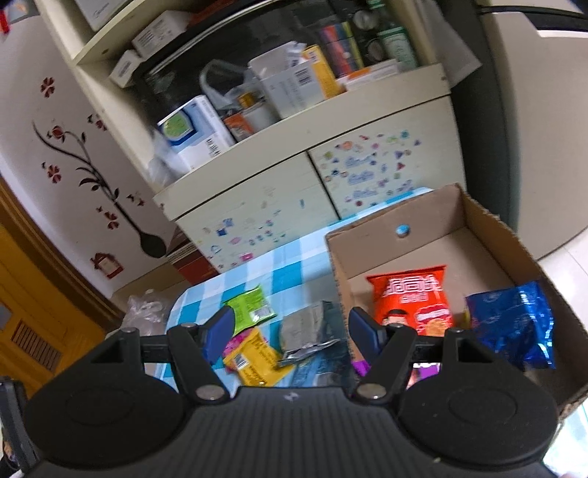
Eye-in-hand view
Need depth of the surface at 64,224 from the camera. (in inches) 37.7 inches
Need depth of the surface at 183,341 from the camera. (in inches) 3.1 inches
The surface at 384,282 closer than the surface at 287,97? yep
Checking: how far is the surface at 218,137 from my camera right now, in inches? 16.0 inches
